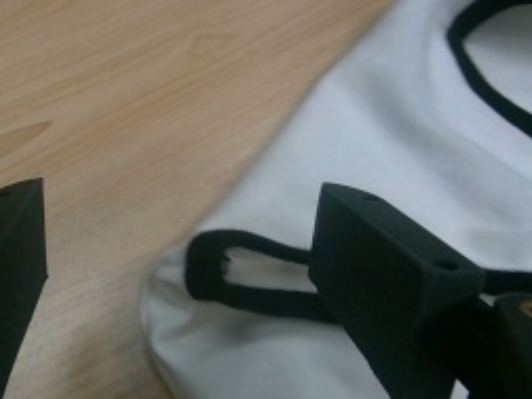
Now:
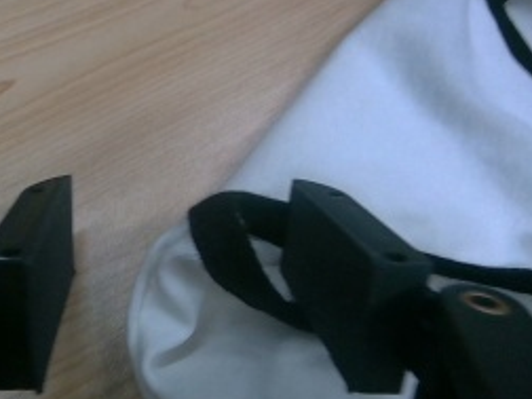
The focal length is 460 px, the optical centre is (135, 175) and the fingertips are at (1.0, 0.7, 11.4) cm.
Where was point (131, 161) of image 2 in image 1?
[147, 183]
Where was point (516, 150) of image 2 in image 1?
[467, 166]
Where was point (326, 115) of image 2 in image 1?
[306, 141]
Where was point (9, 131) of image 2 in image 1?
[49, 162]
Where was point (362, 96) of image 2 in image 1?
[338, 124]
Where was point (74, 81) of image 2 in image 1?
[100, 120]
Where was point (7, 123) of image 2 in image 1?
[47, 155]
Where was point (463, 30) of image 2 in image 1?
[423, 66]
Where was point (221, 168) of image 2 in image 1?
[220, 186]
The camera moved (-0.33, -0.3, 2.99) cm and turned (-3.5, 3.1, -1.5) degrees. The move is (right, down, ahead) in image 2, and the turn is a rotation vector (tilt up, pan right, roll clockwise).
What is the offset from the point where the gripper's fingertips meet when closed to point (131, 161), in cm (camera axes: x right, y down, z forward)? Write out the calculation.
Match in image 1: (147, 183)
Lens distortion: small
Without the rotation = (147, 183) rotated by (3.5, -3.1, 1.5) degrees = (122, 155)
Disparity in x = 122 − 131 = -9 px, too small to triangulate
Estimated depth ≈ 12.3 cm
Right of the camera = (x − centre x) × depth / focal length = (131 − 135) × 12.3 / 460 = -0.1 cm
Down from the camera = (y − centre y) × depth / focal length = (161 − 175) × 12.3 / 460 = -0.4 cm
Offset = (right, down, depth) − fingertips = (-0.1, -0.4, 12.3) − (1.0, 0.7, 11.4) = (-1.1, -1.1, 0.9) cm
If I closed now, would that point be between the fingertips? maybe
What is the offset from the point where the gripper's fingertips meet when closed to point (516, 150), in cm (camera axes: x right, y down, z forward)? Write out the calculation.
Match in image 1: (467, 166)
Lens distortion: small
Without the rotation = (467, 166) rotated by (3.5, -3.1, 1.5) degrees = (432, 147)
Disparity in x = 432 − 516 = -84 px
Pixels from centre = 432 − 135 = 297 px
Depth = (focal length × move right − pixels from centre × move ahead) / disparity = (460 × (-0.33) − 297 × 2.99) / (-84) = (-151.8 − 888.03) / (-84) = -1039.83 / (-84) = 12.4 cm
Right of the camera = (x − centre x) × depth / focal length = (516 − 135) × 12.4 / 460 = 10.3 cm
Down from the camera = (y − centre y) × depth / focal length = (150 − 175) × 12.4 / 460 = -0.7 cm
Offset = (right, down, depth) − fingertips = (10.3, -0.7, 12.4) − (1.0, 0.7, 11.4) = (9.3, -1.4, 1.0) cm
If I closed now, would that point be between the fingertips? no
